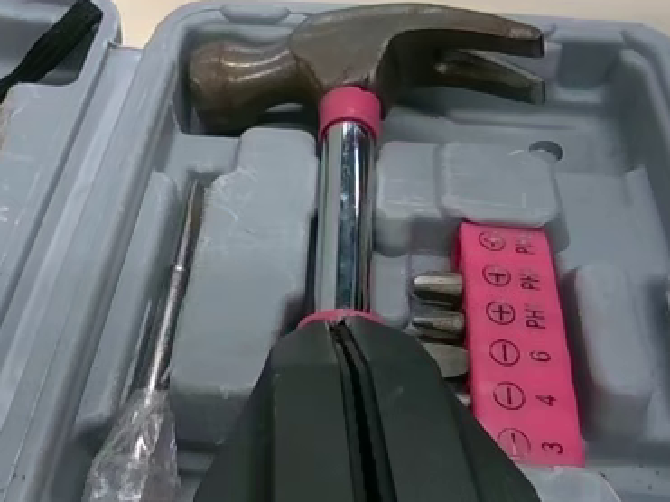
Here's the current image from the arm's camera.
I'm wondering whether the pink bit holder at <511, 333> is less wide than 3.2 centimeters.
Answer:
yep
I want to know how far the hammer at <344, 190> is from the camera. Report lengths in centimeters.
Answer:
approx. 13.2 centimeters
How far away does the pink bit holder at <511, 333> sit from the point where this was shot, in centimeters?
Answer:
approx. 11.3 centimeters
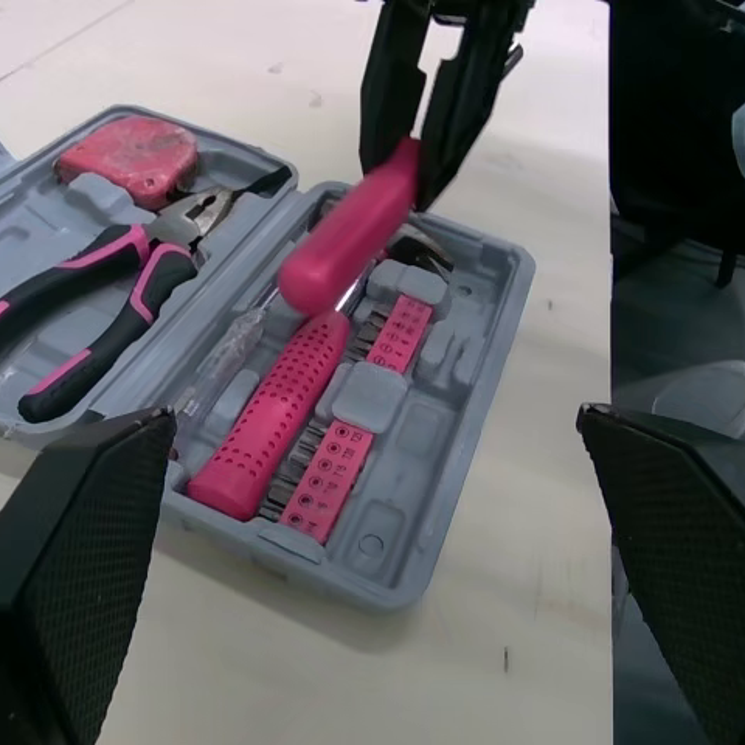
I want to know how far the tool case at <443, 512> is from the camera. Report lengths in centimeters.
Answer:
approx. 19.7 centimeters
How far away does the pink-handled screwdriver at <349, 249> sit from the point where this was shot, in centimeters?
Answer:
approx. 19.1 centimeters
